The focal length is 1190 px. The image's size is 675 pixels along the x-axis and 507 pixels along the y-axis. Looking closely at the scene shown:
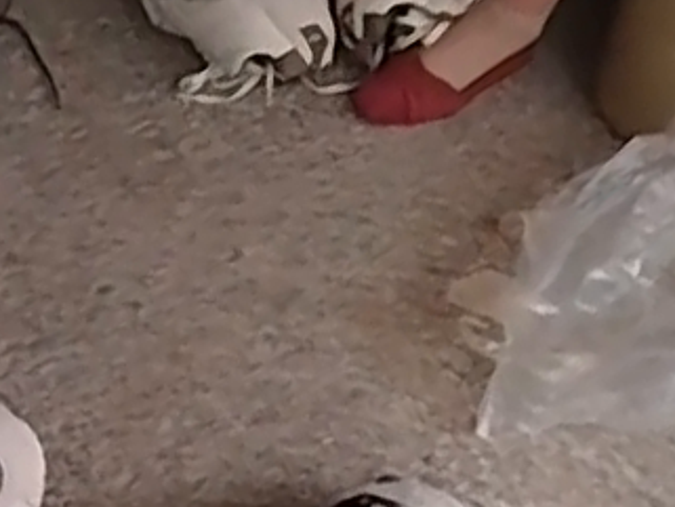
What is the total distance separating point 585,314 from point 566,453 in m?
0.14

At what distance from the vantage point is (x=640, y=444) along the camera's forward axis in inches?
39.87

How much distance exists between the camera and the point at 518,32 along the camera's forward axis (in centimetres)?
122.1

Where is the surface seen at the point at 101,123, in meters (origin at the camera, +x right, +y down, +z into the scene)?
(-0.237, -0.131, 1.180)

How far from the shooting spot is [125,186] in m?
1.13

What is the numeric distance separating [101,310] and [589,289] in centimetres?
43.8

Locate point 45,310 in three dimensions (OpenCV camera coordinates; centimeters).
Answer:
(-25.9, 5.0, 103.5)

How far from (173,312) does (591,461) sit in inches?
14.87

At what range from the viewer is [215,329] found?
1041 mm

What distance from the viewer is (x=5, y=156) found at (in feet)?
3.70

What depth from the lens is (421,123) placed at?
123.8cm

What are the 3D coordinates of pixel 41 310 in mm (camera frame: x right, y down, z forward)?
(-263, 50, 1035)

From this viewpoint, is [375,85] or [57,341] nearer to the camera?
[57,341]

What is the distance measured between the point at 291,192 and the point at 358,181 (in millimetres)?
72

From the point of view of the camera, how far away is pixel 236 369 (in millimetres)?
1015

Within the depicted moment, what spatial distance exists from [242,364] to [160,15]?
0.41 meters

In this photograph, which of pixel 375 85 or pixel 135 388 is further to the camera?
pixel 375 85

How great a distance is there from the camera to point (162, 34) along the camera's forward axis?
4.210 feet

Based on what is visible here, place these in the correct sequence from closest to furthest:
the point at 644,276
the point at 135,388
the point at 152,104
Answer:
1. the point at 135,388
2. the point at 644,276
3. the point at 152,104

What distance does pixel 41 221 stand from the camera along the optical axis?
3.574 ft

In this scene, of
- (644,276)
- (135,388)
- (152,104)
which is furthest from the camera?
(152,104)

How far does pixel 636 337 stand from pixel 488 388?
0.535ft

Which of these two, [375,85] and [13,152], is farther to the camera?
[375,85]
